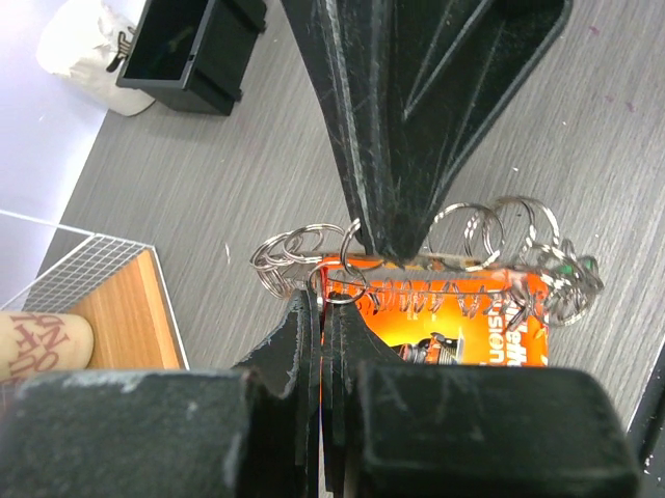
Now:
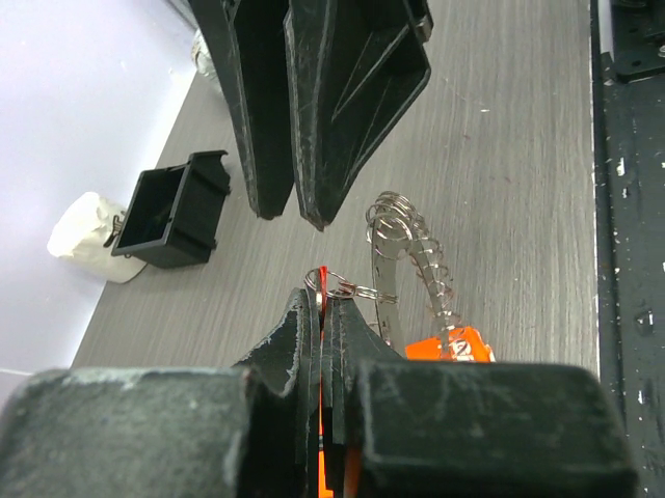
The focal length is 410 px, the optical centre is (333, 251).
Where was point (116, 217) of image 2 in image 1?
[122, 34]
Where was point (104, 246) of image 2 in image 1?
[107, 70]
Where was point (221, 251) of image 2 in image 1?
[247, 106]
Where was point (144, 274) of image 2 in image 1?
[153, 111]
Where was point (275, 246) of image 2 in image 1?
[314, 117]
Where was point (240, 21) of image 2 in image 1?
moved
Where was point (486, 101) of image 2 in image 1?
out of view
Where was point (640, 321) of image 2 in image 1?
out of view
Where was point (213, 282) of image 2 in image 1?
[234, 142]
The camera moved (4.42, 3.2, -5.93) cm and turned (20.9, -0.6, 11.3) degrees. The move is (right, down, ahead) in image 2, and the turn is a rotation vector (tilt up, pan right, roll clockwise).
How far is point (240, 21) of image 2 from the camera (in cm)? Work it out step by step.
In image 1: it moved, so can't triangulate
Depth ≈ 14.4 cm
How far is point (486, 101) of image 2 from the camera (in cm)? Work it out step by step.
In image 1: out of view, so can't triangulate
Depth ≈ 42.9 cm
